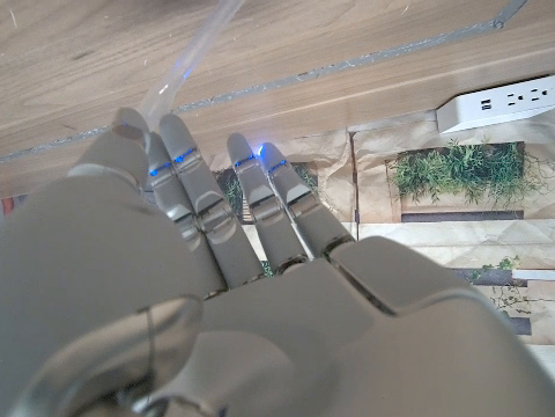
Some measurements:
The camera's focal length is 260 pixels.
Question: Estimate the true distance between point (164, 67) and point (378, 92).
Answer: 29.6 centimetres

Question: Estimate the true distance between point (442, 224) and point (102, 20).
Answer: 56.7 centimetres

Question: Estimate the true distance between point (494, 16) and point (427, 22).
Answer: 6.3 centimetres

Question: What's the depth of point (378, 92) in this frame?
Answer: 39.3 centimetres

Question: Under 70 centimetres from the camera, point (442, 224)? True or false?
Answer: True

